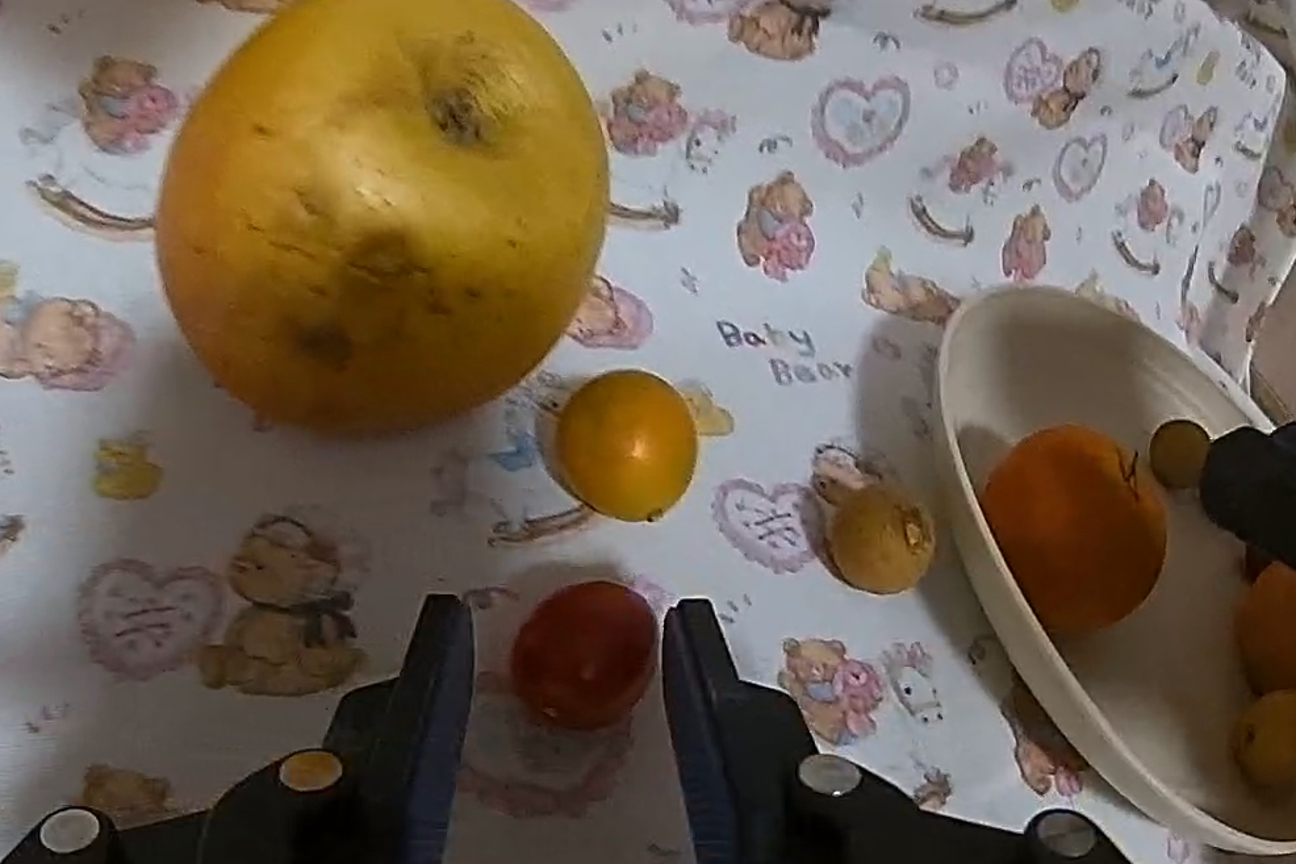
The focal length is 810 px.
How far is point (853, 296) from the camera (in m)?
0.249
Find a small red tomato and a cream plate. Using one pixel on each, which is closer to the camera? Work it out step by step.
Small red tomato: pixel (584, 652), depth ~ 12.6 cm
Cream plate: pixel (970, 374), depth ~ 20.5 cm
Compare the depths: 12.6 < 20.5
Answer: small red tomato
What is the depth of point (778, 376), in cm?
21.4
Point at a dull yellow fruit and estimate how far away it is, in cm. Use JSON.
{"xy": [881, 537], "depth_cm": 15.8}
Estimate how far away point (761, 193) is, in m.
0.233
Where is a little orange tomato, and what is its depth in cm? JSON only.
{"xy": [626, 443], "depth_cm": 15.5}
